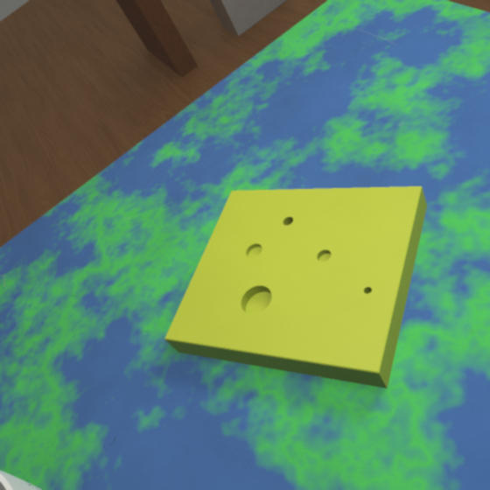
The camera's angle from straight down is 46°.
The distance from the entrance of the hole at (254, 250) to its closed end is 3 mm.
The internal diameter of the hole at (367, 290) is 4 mm.
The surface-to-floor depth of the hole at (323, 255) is 4 mm.
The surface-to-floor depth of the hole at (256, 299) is 6 mm.
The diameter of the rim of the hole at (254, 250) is 10 mm.
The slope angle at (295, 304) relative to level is 0°.
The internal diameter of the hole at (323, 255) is 8 mm.
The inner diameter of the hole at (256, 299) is 18 mm.
